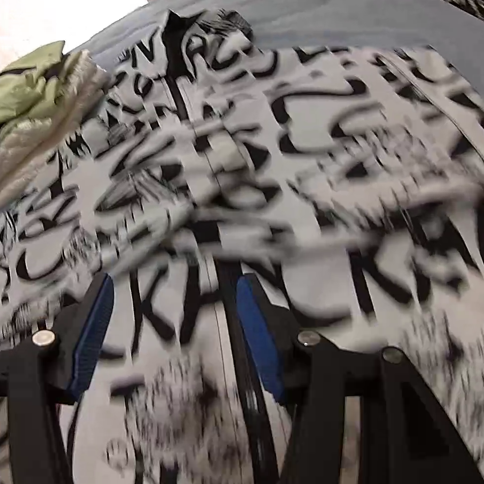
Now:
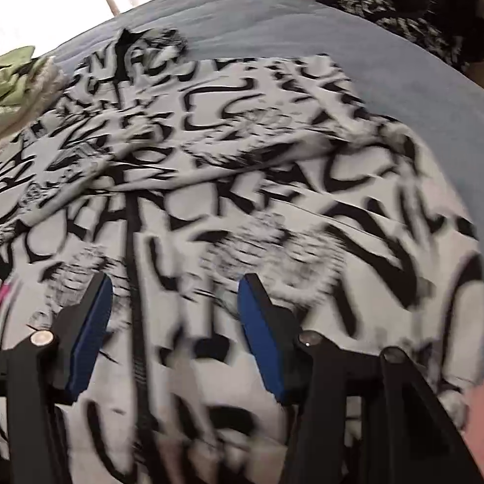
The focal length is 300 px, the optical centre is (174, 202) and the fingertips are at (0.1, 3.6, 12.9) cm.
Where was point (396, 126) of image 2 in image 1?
out of view
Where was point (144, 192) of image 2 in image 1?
[251, 265]
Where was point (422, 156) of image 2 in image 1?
out of view
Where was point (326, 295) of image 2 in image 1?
out of view
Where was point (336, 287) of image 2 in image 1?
out of view
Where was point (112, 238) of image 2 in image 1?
[213, 344]
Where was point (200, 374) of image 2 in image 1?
out of view
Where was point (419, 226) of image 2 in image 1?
out of view
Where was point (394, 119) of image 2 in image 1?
out of view
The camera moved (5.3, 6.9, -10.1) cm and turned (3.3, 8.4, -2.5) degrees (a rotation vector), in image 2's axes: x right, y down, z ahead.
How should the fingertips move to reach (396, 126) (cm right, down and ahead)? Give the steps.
Match in image 1: out of view, so can't triangulate
Depth ~ 21.7 cm
Right of the camera ~ 20.8 cm
Down from the camera ~ -7.1 cm
Offset = (right, down, depth) - fingertips = (20.8, -7.1, 21.7) - (0.1, 3.6, 12.9) = (20.7, -10.7, 8.8) cm
Between the fingers? no
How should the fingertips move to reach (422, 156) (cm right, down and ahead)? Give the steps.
Match in image 1: out of view, so can't triangulate
Depth ~ 18.5 cm
Right of the camera ~ 20.8 cm
Down from the camera ~ -3.8 cm
Offset = (right, down, depth) - fingertips = (20.8, -3.8, 18.5) - (0.1, 3.6, 12.9) = (20.7, -7.4, 5.6) cm
Between the fingers? no
